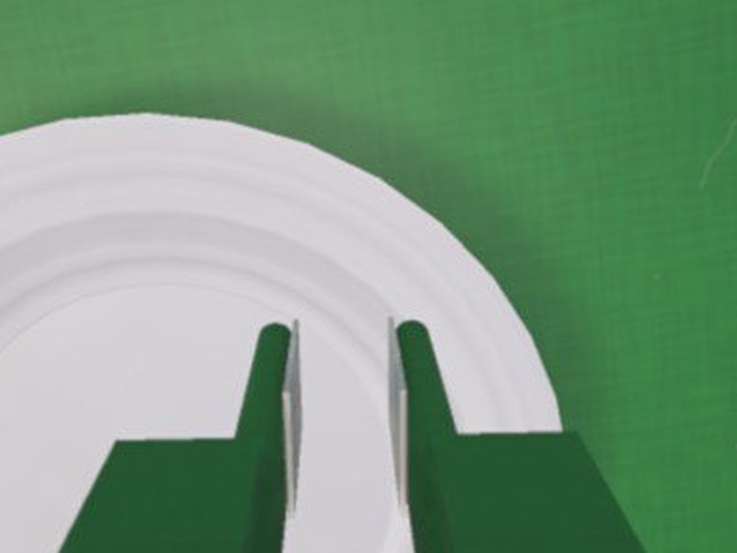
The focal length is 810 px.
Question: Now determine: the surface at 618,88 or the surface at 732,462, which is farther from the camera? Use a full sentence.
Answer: Comparing the surface at 618,88 with the surface at 732,462, the object at greater depth is the surface at 732,462.

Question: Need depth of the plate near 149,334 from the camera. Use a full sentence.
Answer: In camera coordinates, the plate near 149,334 has a depth of 230 mm.

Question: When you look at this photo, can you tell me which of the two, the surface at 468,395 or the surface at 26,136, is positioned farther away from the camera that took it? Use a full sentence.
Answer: Comparing the surface at 468,395 with the surface at 26,136, the object at greater depth is the surface at 468,395.

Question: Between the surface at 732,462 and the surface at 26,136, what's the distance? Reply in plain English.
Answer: Straight-line distance, the surface at 732,462 to the surface at 26,136: 228 mm.

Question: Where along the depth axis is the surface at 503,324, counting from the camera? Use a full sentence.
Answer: The camera sees the surface at 503,324 at a depth of 220 mm.

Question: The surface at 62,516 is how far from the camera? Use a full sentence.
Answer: The depth of the surface at 62,516 is 245 mm.

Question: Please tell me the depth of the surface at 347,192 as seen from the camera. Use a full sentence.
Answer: The camera sees the surface at 347,192 at a depth of 207 mm.

